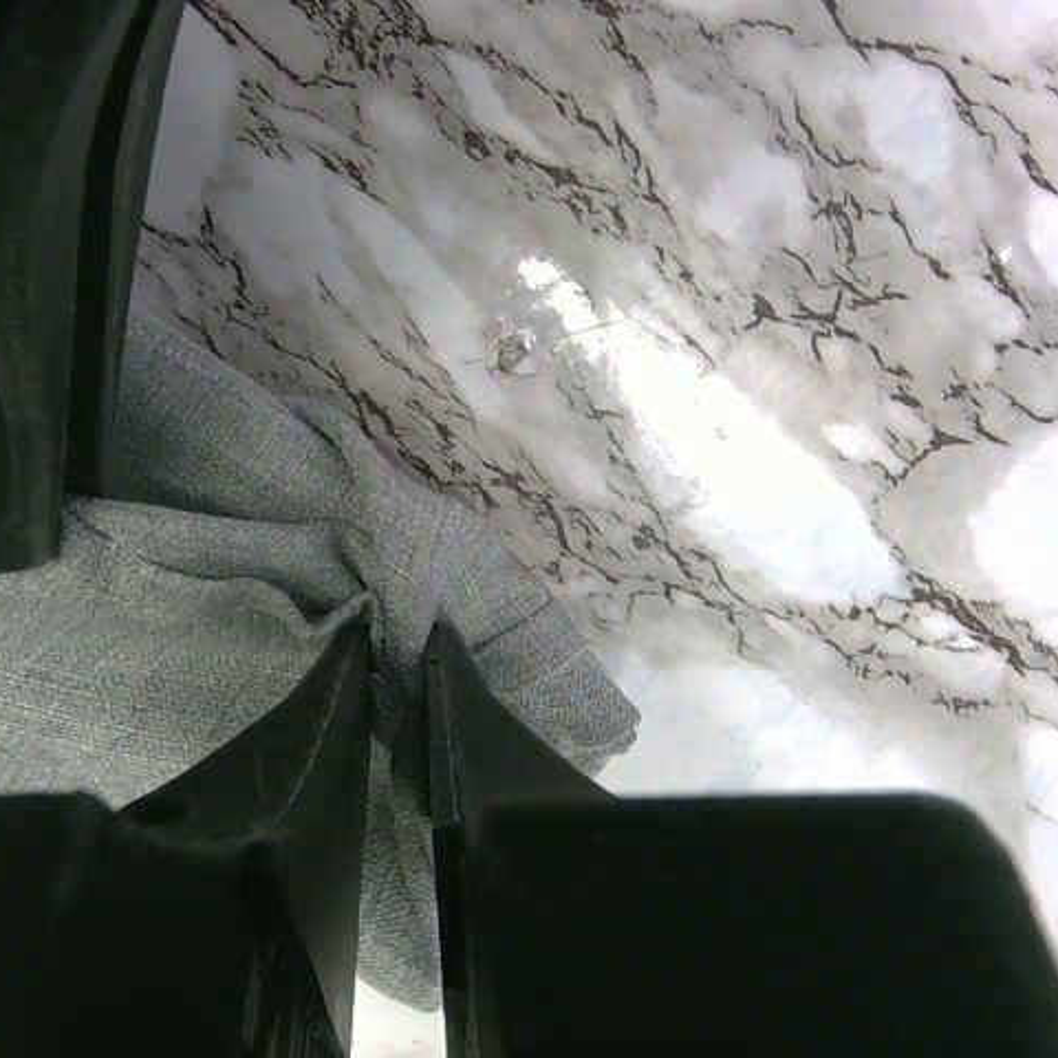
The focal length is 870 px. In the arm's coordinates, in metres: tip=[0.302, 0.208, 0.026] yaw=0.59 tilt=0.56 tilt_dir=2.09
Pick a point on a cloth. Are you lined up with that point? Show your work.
Cloth: at (256, 527)
Going straight down, the gripper lands at: (400, 647)
Error right in the image: about -0.022 m
Error up in the image: about 0.022 m
Image right, in the arm's axes = (cos(yaw), sin(yaw)) = (cos(0.59), sin(0.59)) = (0.831, 0.556)
Image up, in the arm's axes = (-sin(yaw), cos(yaw)) = (-0.556, 0.831)
Move = error right * image right + error up * image up = -0.022 * (0.831, 0.556) + 0.022 * (-0.556, 0.831) = (-0.031, 0.006) m
New position = tip + move = (0.302, 0.208) + (-0.031, 0.006) = (0.271, 0.214) m
Length of the move = sqrt((-0.031)^2 + 0.006^2) = 0.032 m
Lined up (within 0.02 m)? 0.032 >= 0.02, so no
